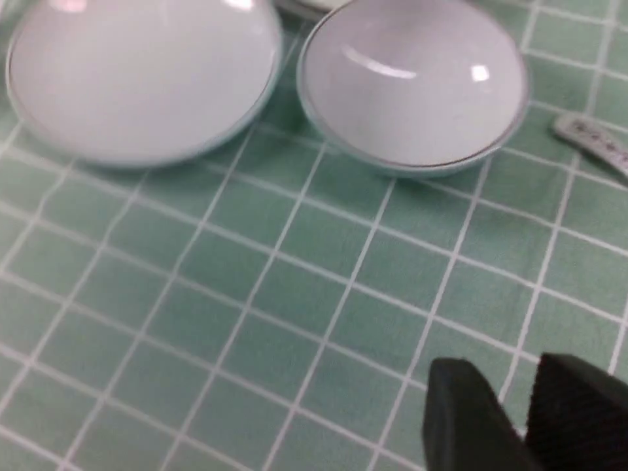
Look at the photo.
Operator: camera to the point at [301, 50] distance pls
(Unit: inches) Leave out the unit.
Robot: 15.6
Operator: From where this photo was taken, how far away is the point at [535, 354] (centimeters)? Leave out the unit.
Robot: 32.4
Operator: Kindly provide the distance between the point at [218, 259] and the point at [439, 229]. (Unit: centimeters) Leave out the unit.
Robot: 13.0
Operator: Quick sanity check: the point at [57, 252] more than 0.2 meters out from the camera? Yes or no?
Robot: yes
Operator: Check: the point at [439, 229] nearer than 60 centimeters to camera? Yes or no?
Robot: yes
